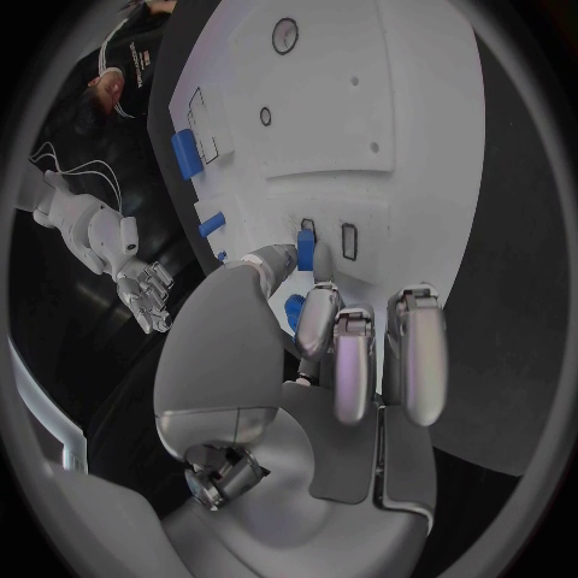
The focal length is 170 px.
What's the depth of the spot at pixel (x=349, y=164) in this frame?

The spot at pixel (x=349, y=164) sits about 0.083 metres away.

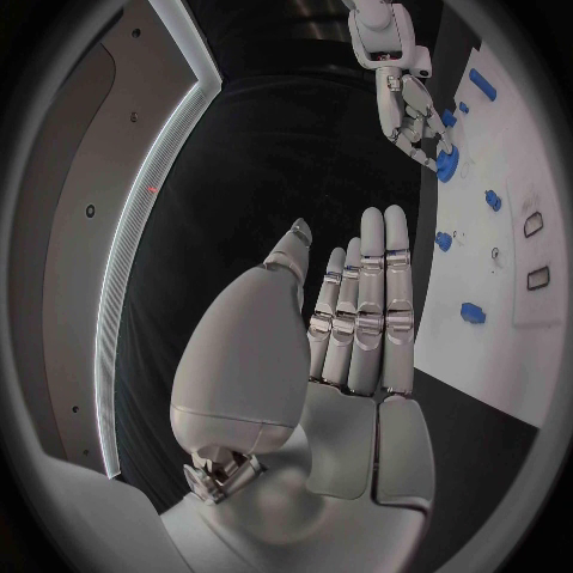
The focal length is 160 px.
What's the depth of the spot at pixel (x=174, y=345) in this frame?

The spot at pixel (x=174, y=345) sits about 0.679 metres away.

